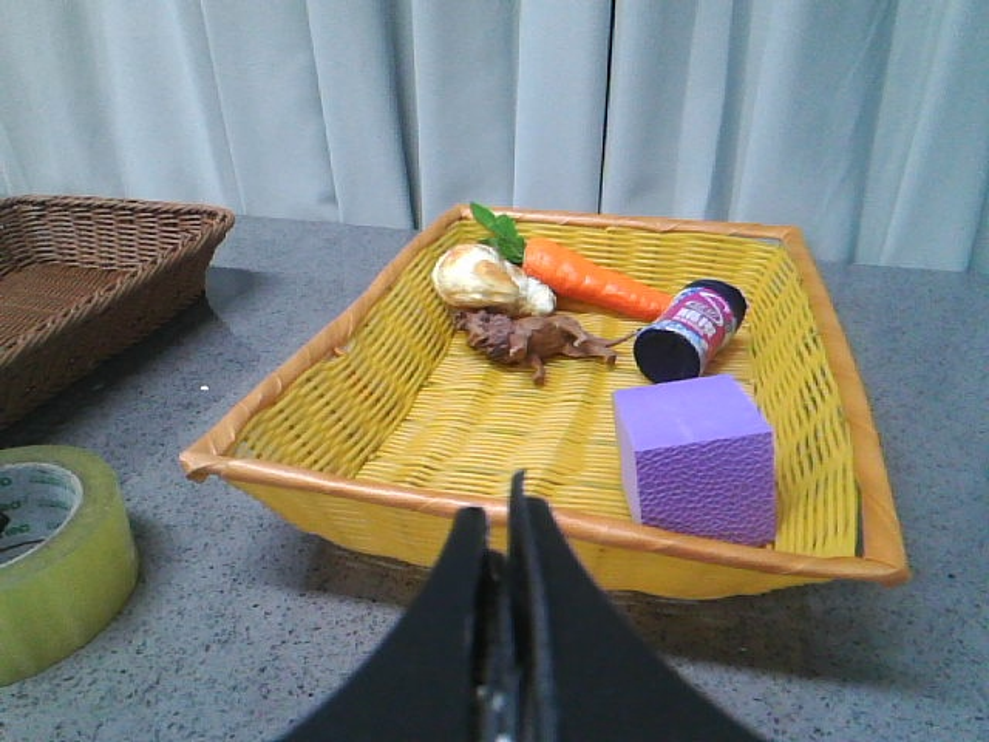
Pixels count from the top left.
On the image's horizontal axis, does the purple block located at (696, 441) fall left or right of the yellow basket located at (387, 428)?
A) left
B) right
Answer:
B)
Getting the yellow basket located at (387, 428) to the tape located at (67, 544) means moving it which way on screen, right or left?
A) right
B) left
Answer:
B)
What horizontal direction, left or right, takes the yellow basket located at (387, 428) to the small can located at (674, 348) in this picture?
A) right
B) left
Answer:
A)
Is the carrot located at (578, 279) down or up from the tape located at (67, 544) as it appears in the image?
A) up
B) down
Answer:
A)
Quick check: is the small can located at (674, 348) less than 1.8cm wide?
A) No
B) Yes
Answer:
A)
